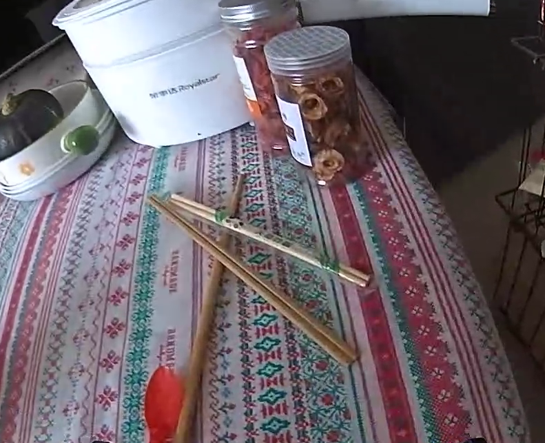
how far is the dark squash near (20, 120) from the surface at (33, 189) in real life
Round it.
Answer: about 8 centimetres
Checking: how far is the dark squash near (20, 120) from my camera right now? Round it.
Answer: about 41 centimetres
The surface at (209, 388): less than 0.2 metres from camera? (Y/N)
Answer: N
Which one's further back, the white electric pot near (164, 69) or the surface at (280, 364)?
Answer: the white electric pot near (164, 69)
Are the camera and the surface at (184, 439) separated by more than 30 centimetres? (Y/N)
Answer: N
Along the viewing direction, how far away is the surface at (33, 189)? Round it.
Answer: about 42 centimetres
